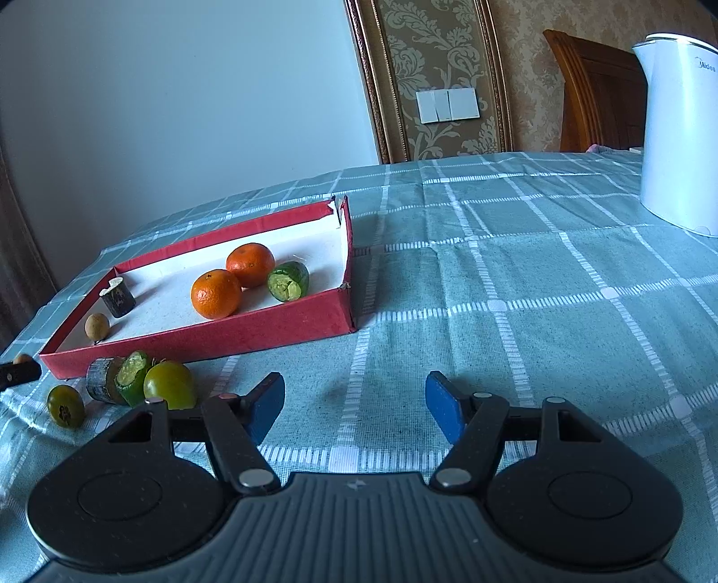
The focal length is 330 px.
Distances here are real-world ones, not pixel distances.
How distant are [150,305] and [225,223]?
24.0 cm

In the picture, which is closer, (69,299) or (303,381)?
(303,381)

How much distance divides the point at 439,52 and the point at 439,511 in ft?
3.132

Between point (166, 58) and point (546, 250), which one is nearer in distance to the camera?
point (546, 250)

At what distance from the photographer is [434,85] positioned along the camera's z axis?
0.732 m

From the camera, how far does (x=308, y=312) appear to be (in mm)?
205

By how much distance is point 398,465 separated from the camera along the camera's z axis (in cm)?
13.3

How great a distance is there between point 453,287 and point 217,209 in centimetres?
55.6

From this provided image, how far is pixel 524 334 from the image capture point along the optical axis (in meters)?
0.182

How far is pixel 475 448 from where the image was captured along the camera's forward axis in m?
0.065

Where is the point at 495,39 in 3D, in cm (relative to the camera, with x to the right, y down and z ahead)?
(38.7, -72.1, 66.5)

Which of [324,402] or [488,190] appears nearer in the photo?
[324,402]

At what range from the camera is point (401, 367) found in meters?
0.184

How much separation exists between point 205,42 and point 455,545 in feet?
3.416

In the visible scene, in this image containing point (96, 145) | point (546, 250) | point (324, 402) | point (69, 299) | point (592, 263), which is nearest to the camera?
point (324, 402)

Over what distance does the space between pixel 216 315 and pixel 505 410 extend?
0.230 meters

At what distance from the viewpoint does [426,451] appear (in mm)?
136

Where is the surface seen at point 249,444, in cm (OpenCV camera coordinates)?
(-2.4, 3.2, 6.7)

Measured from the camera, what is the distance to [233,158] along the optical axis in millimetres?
834

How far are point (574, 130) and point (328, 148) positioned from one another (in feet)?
2.530

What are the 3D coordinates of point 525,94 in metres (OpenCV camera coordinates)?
(0.528, -0.636, 0.804)

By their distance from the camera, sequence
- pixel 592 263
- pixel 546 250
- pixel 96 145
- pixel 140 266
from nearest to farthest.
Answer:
1. pixel 592 263
2. pixel 546 250
3. pixel 140 266
4. pixel 96 145

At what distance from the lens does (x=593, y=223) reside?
28.0cm
